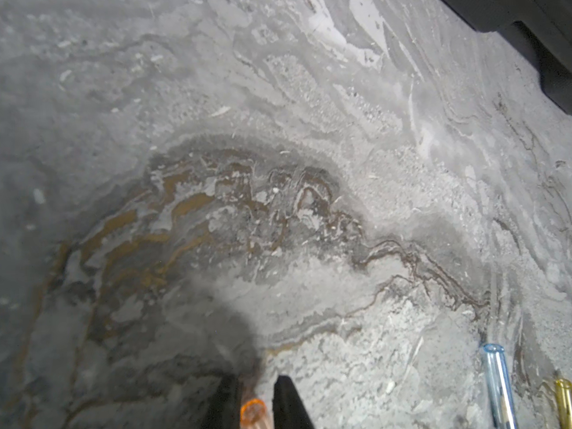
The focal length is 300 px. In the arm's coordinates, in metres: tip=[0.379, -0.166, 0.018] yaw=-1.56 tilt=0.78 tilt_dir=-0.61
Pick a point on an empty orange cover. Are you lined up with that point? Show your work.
Empty orange cover: pixel (252, 413)
Spot straight below the gripper: (250, 390)
Gap right in the image ≈ 0.001 m
Gap up in the image ≈ -0.007 m
Image right, in the arm's axes = (cos(yaw), sin(yaw)) = (cos(-1.56), sin(-1.56)) = (0.011, -1.000)
Image up, in the arm's axes = (-sin(yaw), cos(yaw)) = (1.000, 0.011)
Move = gap right * image right + gap up * image up = 0.001 * (0.011, -1.000) + (-0.007) * (1.000, 0.011) = (-0.007, -0.001) m
Goal = tip + move = (0.379, -0.166) + (-0.007, -0.001) = (0.372, -0.167) m
Length of the move = sqrt((-0.007)^2 + (-0.001)^2) = 0.007 m
Lined up (within 0.02 m)? 0.007 < 0.02, so yes
